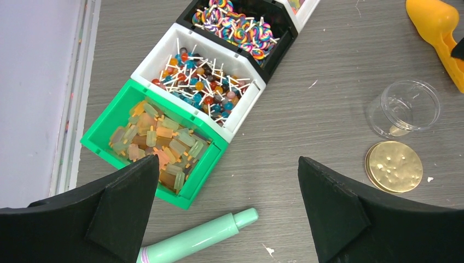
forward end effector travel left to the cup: 19.9 cm
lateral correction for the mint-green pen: Left 7.4 cm
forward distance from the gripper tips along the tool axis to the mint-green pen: 0.9 cm
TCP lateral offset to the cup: Right 29.2 cm
